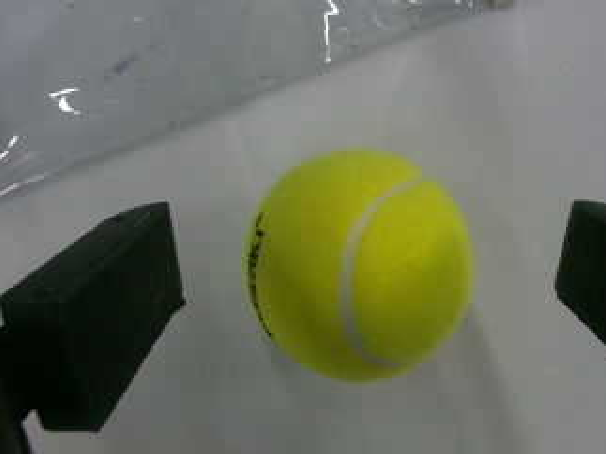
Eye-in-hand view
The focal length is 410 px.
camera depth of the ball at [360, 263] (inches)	3.7
